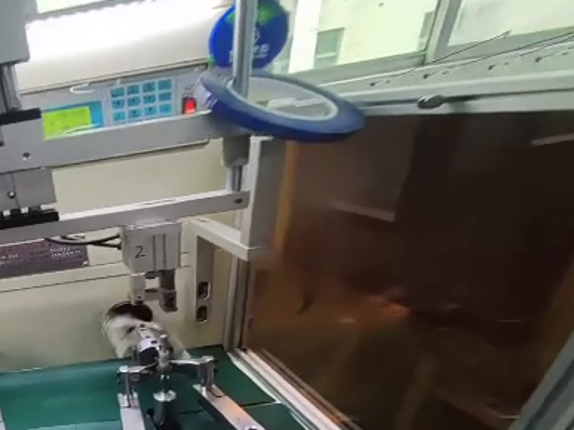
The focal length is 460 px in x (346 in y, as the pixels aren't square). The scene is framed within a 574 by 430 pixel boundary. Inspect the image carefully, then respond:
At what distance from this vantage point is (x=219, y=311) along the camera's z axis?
75.9 centimetres

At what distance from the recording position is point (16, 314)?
1.960 feet

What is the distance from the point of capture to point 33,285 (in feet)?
1.951

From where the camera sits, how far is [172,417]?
0.559 m

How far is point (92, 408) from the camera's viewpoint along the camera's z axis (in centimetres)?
57.9

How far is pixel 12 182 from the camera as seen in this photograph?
1.195ft
